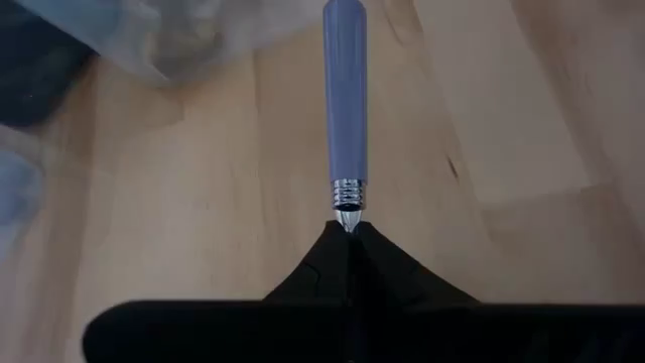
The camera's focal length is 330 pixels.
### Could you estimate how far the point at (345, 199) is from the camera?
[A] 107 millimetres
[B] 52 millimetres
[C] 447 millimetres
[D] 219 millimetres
[A]

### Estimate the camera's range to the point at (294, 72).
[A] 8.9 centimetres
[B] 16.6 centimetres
[B]

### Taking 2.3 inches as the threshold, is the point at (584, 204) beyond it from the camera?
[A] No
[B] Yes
[B]

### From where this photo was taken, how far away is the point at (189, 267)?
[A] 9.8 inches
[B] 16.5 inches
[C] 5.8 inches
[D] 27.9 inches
[C]

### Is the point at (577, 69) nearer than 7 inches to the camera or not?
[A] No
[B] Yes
[B]

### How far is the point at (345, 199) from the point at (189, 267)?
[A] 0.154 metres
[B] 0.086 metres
[B]

